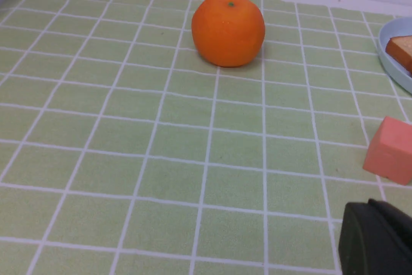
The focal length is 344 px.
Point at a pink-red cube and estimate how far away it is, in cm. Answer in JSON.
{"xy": [397, 150], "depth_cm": 25.8}
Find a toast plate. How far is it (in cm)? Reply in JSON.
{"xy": [397, 72], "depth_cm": 36.7}
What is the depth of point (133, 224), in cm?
22.6
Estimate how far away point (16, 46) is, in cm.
34.6
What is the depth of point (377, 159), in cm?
27.1
